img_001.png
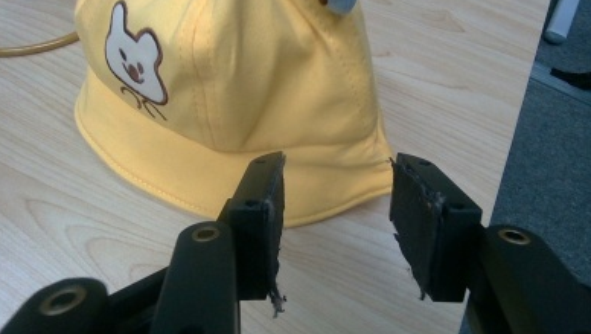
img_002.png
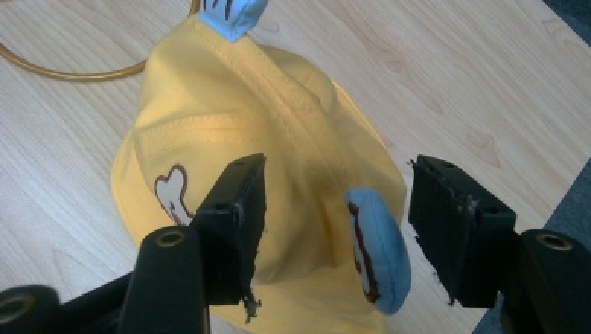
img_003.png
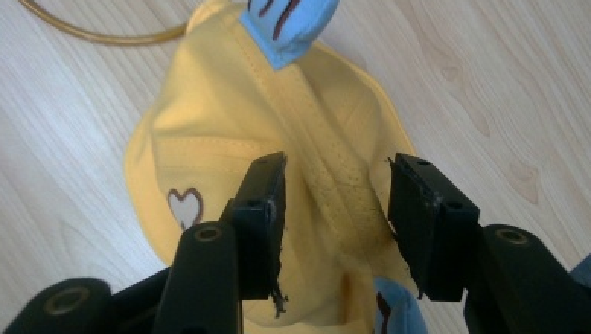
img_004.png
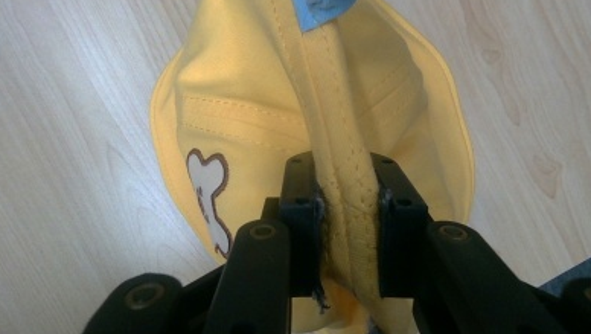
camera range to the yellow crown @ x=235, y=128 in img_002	151 mm.
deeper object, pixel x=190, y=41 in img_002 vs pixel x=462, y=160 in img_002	Pixel x=462, y=160 in img_002.
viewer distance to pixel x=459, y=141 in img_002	286 mm.
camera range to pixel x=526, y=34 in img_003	269 mm.
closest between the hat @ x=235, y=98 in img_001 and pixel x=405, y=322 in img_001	The hat @ x=235, y=98 in img_001.
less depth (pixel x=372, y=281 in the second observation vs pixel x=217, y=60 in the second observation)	Pixel x=372, y=281 in the second observation.
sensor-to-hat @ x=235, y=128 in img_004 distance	129 mm.
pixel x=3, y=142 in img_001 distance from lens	214 mm.
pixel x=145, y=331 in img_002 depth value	48 mm.
